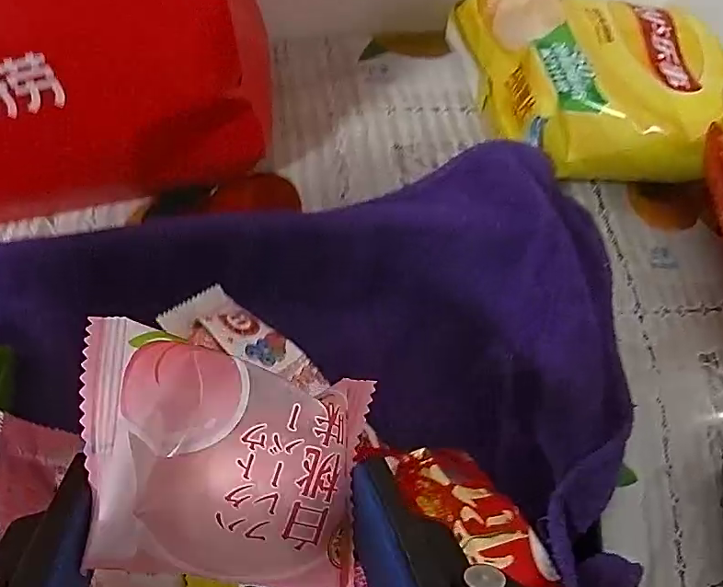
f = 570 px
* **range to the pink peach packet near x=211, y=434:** 100 millimetres
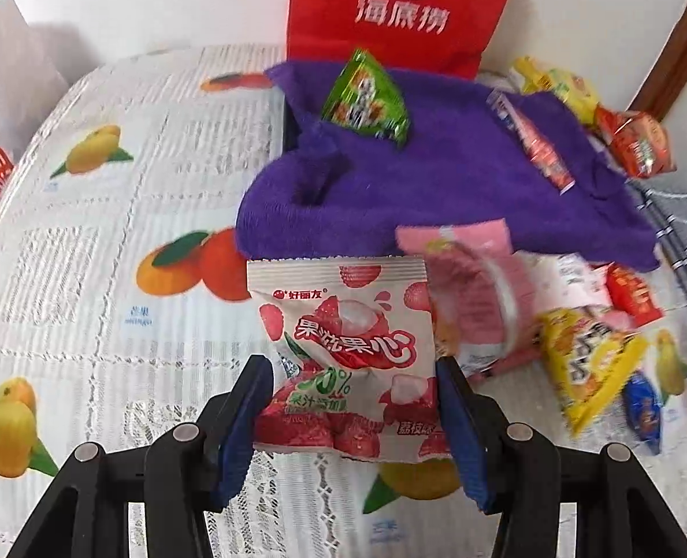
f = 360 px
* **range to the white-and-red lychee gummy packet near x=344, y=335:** 106 millimetres
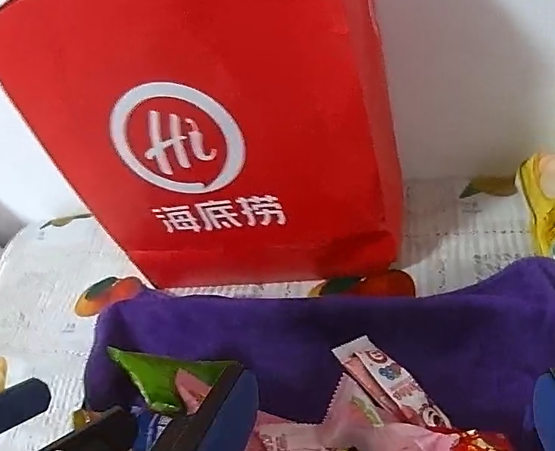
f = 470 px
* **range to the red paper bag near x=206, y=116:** 250 millimetres
